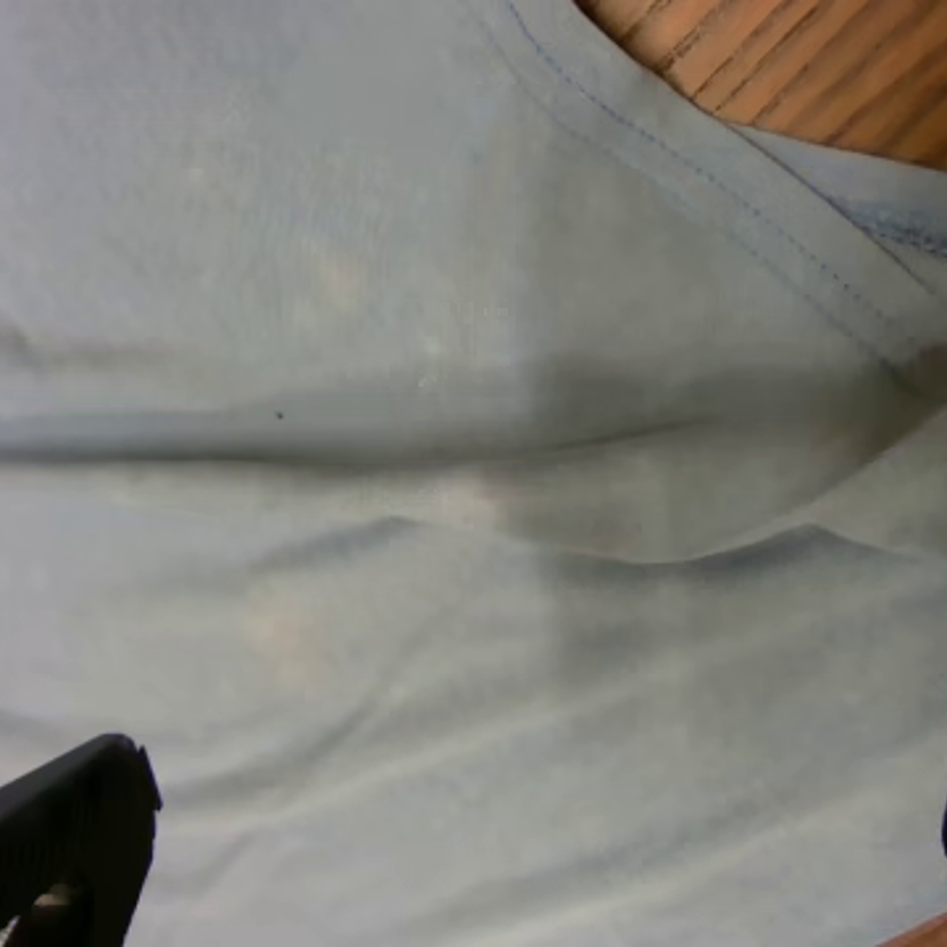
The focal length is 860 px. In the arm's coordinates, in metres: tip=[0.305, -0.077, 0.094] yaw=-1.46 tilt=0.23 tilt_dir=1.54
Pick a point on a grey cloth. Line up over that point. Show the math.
Grey cloth: pixel (519, 451)
Where the gripper would land: (656, 458)
Gap right in the image ≈ -0.031 m
Gap up in the image ≈ -0.003 m
Image right, in the arm's axes = (cos(yaw), sin(yaw)) = (cos(-1.46), sin(-1.46)) = (0.111, -0.994)
Image up, in the arm's axes = (-sin(yaw), cos(yaw)) = (0.994, 0.111)
Move = gap right · image right + gap up · image up = -0.031 · (0.111, -0.994) + (-0.003) · (0.994, 0.111) = (-0.006, 0.030) m
Target = tip + move = (0.305, -0.077) + (-0.006, 0.030) = (0.299, -0.047) m
Length of the move = √((-0.006)² + 0.030²) = 0.031 m
Lined up to begin with (within 0.02 m)? 0.031 ≥ 0.02, so no
